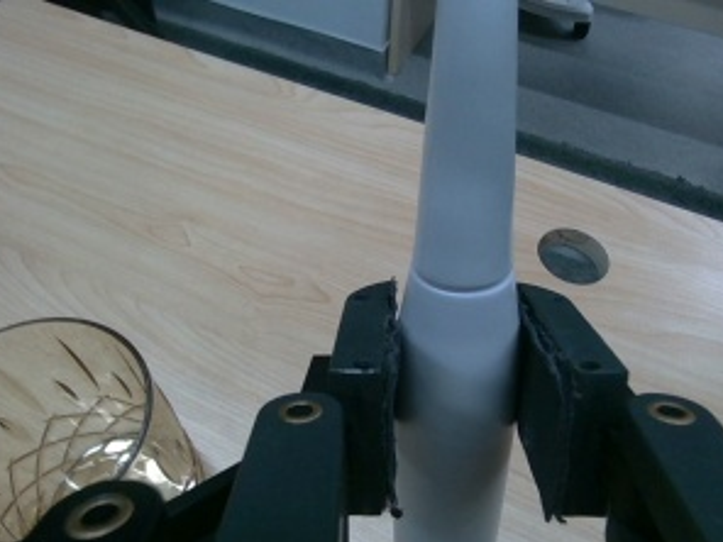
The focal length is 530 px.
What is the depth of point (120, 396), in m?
0.231
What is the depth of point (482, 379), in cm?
8.6
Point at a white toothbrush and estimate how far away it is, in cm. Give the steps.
Pixel: (462, 245)
Edge pixels: (404, 291), (517, 294)
Size in pixels = √((517 - 404)² + (294 - 291)²) = 113 px
Real size ≈ 1.8 cm
Depth = focal length · real size / size in pixels = 530 · 1.8 / 113 = 8.4 cm
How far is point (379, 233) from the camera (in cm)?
35.7
